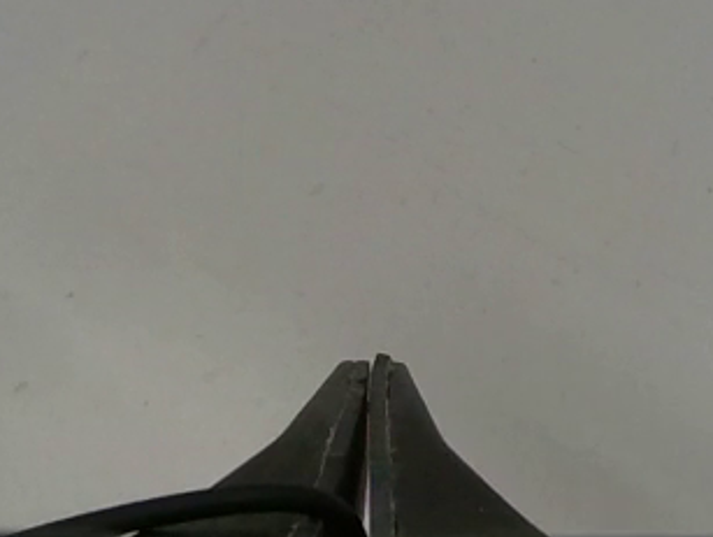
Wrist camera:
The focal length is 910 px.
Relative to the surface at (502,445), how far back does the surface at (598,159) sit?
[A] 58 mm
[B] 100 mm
A
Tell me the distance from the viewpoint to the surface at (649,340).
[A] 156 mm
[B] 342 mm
B
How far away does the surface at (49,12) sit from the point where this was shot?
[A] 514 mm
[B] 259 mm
A
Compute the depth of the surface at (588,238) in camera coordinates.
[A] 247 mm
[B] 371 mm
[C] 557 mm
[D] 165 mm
B
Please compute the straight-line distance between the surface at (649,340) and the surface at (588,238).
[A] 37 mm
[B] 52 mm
B
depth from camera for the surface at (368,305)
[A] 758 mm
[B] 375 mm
B
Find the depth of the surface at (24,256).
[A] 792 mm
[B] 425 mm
B
